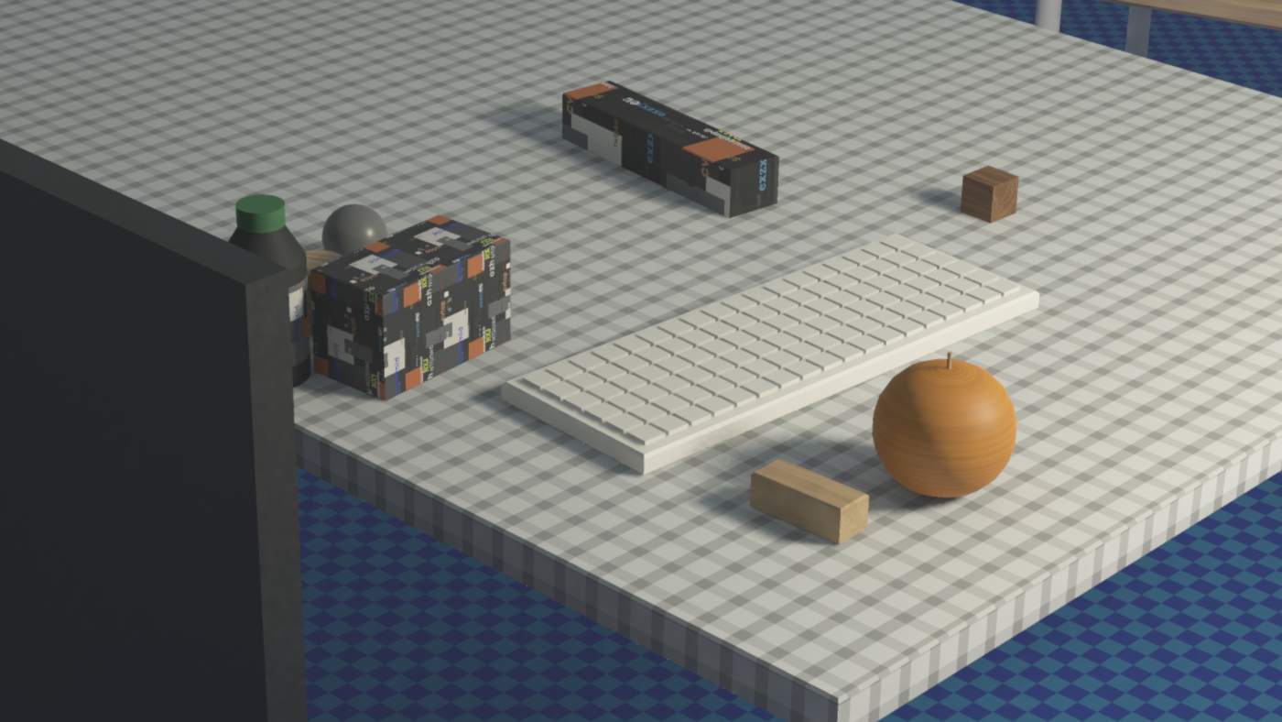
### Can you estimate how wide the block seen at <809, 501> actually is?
0.1 ft

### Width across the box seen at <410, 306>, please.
0.3 ft

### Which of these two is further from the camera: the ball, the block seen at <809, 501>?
the ball

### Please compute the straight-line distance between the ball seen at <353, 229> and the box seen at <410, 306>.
0.6 ft

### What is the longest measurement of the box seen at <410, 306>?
0.4 ft

